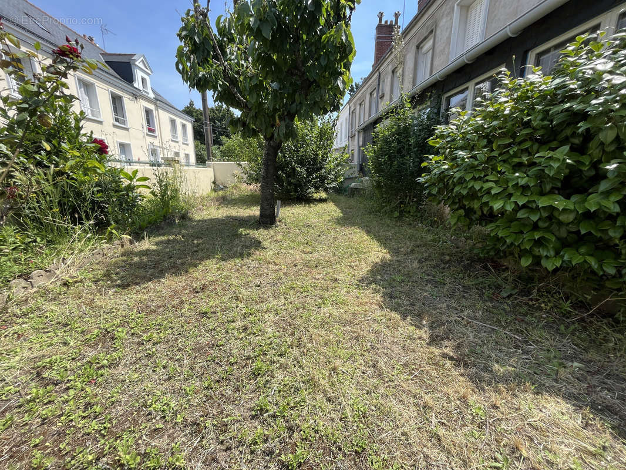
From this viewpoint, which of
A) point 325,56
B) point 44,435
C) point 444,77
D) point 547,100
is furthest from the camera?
point 444,77

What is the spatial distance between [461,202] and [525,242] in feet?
2.75

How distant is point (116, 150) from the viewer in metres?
11.1

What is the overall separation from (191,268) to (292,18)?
3367 millimetres

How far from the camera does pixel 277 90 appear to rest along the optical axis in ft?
11.2

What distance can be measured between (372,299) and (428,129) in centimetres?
399

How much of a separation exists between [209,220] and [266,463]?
183 inches

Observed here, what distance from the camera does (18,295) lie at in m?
2.09

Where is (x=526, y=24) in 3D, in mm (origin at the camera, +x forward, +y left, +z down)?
(3467, -3094, -3043)

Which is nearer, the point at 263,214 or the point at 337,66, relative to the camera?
the point at 337,66

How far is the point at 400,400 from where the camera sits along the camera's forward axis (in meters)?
1.37

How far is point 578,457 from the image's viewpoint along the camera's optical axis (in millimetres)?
1105

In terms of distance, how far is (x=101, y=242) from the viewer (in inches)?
120

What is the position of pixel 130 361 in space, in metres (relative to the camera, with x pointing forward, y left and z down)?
(1.59, 1.22, 0.84)

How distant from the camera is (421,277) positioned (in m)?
2.80

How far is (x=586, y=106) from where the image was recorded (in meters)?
1.69

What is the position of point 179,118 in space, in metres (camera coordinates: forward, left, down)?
(17.66, 9.82, -8.56)

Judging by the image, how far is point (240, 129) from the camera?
426 cm

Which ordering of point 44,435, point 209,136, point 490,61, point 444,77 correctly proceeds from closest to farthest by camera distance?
point 44,435 → point 490,61 → point 444,77 → point 209,136

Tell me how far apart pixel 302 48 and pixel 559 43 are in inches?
142

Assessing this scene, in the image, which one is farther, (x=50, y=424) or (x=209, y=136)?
(x=209, y=136)

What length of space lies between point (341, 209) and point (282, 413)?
5685 mm

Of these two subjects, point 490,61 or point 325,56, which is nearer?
point 325,56
